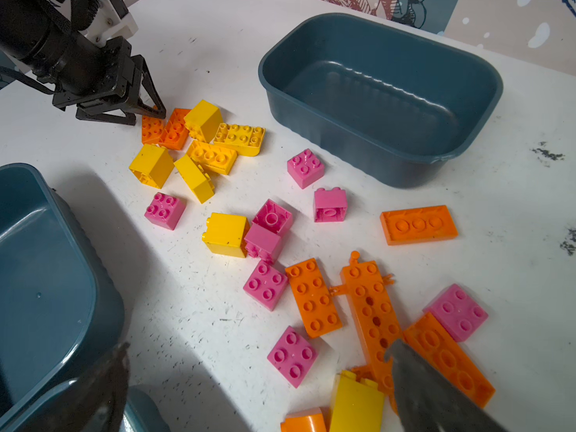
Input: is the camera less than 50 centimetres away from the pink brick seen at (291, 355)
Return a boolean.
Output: true
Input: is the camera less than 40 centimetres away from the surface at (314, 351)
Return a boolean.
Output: true
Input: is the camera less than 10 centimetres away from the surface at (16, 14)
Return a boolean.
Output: false
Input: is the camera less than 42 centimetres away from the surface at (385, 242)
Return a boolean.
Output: true
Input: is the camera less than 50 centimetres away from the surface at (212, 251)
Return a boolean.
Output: true
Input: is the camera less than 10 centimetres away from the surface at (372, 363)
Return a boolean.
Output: false
